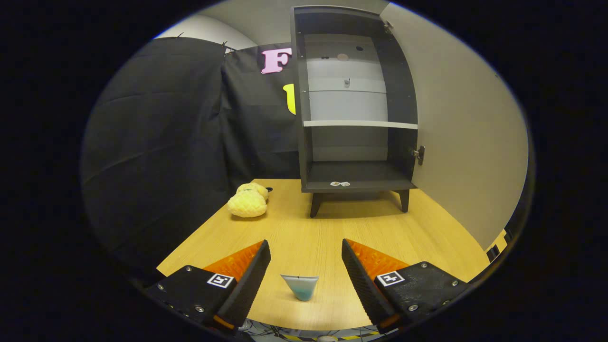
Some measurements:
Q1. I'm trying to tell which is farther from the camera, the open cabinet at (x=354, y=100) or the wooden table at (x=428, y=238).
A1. the open cabinet

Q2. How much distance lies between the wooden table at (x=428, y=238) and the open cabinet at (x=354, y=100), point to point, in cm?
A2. 62.5 cm

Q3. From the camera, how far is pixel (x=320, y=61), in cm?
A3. 49.6 cm

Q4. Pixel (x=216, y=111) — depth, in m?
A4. 0.791 m

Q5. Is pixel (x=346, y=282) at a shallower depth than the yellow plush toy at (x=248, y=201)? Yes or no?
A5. yes

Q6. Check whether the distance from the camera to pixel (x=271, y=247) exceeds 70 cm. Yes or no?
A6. no

